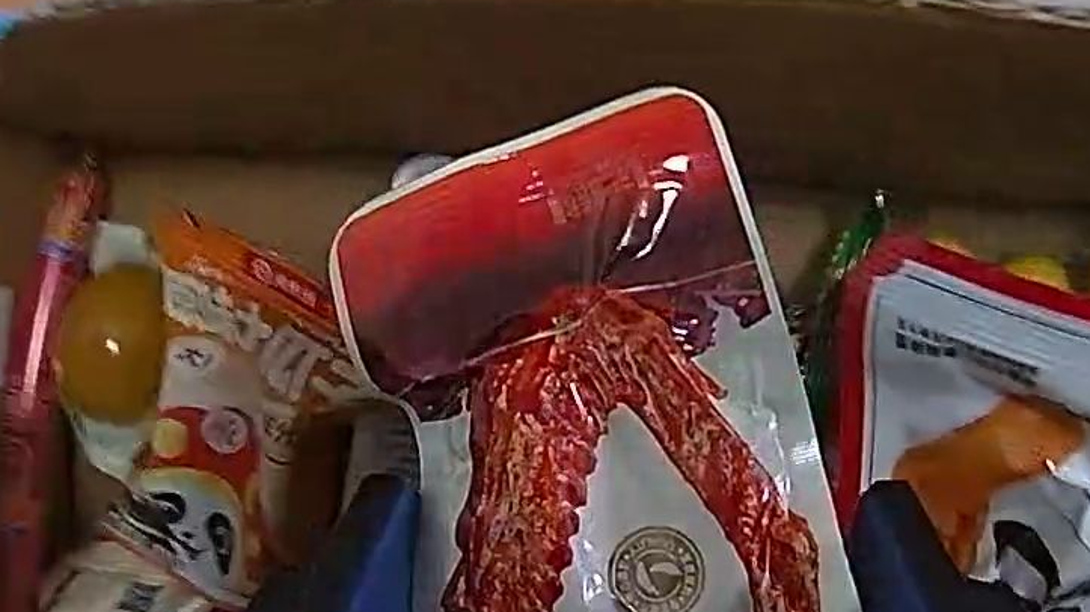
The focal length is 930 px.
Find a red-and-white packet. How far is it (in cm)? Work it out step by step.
Position in the image: (635, 593)
Opposite edges: (424, 521), (810, 414)
Span in pixels = sqrt((810 - 424)^2 + (521 - 414)^2) = 401 px
Actual span ≈ 5.1 cm
Distance = focal length * actual span / span in pixels = 930 * 5.1 / 401 = 11.8 cm
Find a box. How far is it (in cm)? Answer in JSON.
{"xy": [258, 110], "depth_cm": 19.6}
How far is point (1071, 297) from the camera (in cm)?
13.9
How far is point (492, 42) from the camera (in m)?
0.142
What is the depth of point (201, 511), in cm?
19.9
